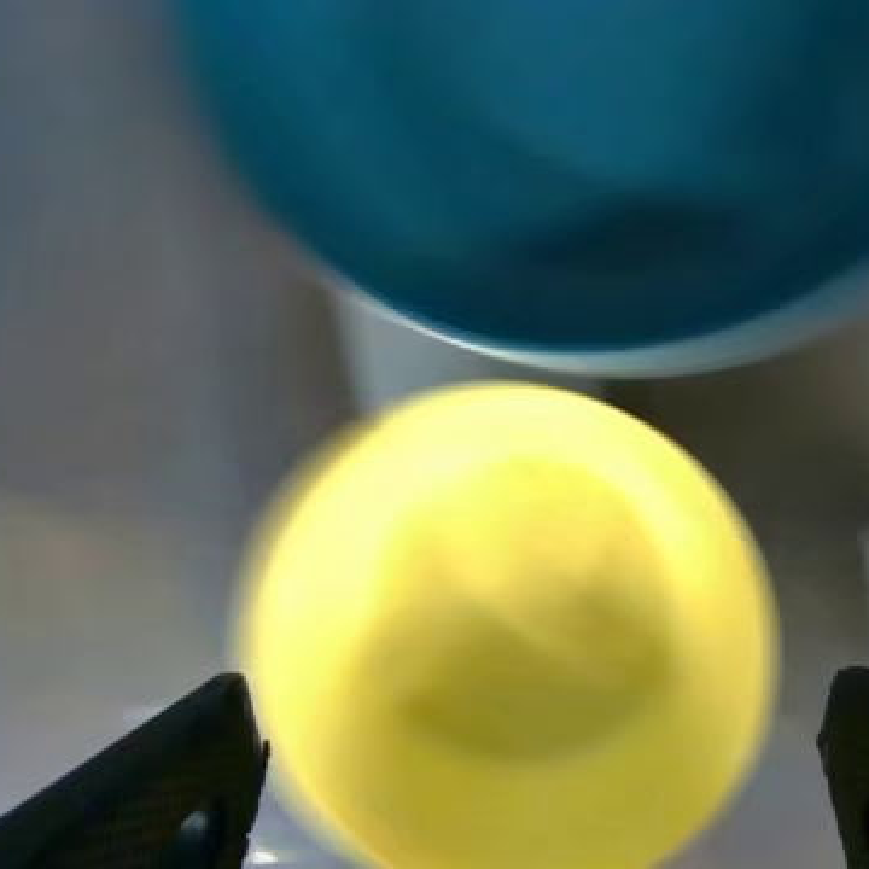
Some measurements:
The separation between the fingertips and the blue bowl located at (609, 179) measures 172 mm.
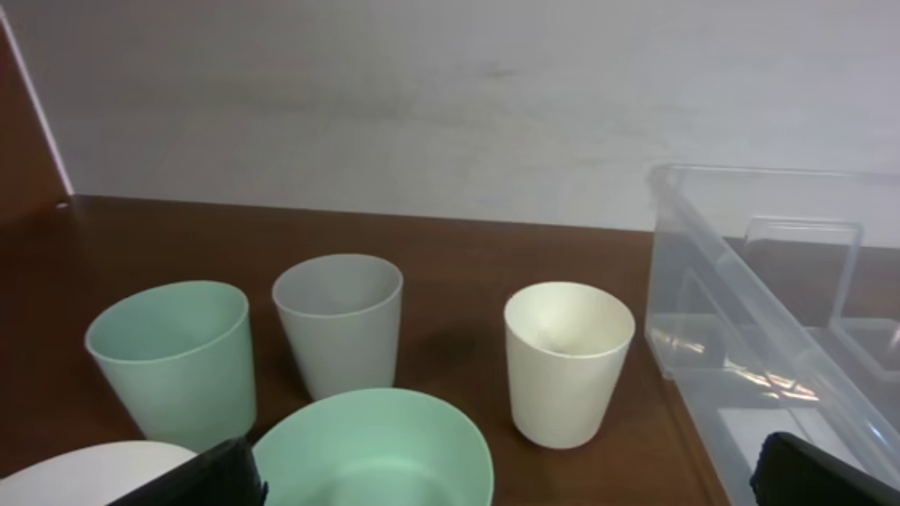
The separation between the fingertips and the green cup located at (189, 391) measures 242 mm.
